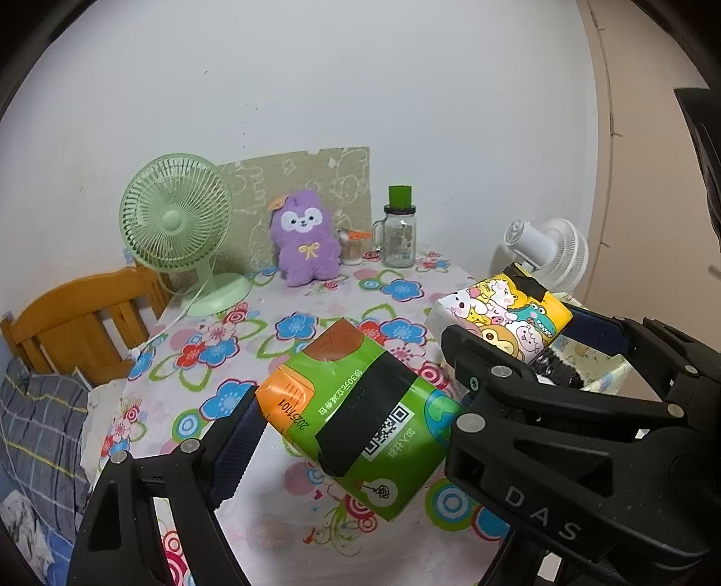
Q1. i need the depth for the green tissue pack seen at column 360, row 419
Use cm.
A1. 9.7 centimeters

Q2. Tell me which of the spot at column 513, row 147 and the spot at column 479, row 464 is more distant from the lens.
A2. the spot at column 513, row 147

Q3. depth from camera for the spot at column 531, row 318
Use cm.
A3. 12.5 centimeters

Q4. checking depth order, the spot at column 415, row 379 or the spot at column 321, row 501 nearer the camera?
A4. the spot at column 415, row 379

